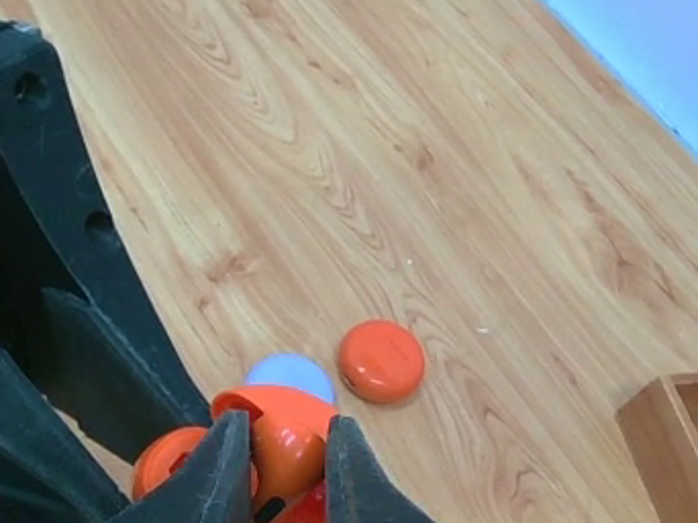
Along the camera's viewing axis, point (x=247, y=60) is 595mm out.
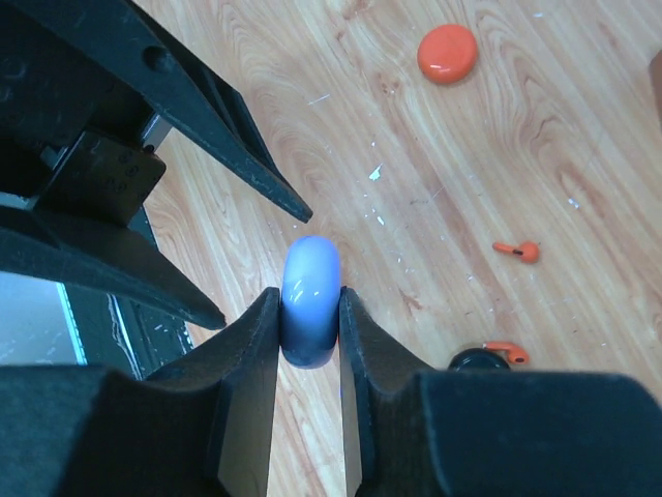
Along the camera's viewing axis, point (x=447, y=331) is 326mm out.
